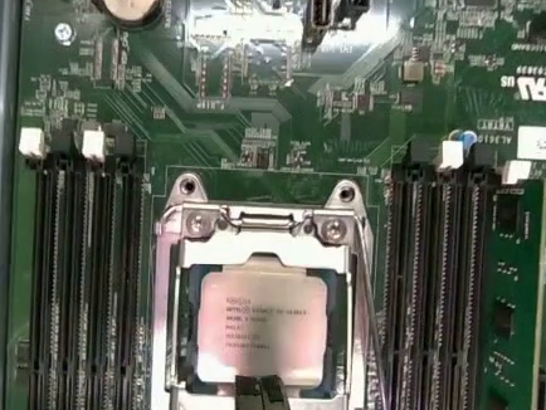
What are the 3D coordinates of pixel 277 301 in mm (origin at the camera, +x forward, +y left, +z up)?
(170, -1, -32)

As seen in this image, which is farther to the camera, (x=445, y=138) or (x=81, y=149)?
(x=445, y=138)

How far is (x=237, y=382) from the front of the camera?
15.6cm

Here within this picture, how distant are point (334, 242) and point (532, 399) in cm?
7.3

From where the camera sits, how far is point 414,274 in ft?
0.584

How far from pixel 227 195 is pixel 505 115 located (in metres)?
0.102

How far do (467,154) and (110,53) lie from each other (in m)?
0.128

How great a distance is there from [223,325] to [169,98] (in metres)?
0.081

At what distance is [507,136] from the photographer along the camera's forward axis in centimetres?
18.2

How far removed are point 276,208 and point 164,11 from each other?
8.0 centimetres

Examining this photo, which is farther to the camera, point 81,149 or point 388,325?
point 388,325

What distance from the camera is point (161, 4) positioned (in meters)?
0.171

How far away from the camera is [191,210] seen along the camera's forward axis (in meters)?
0.169

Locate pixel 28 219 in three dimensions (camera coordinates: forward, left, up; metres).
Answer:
(0.168, 0.086, -0.005)

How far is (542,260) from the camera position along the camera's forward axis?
0.150 m

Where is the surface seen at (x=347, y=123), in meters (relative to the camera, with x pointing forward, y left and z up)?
(0.178, -0.026, 0.029)

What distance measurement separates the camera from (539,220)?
0.151 m

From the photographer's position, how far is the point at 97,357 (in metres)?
0.173

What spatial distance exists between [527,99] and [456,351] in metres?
0.092

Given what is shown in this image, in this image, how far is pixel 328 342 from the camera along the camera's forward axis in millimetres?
174
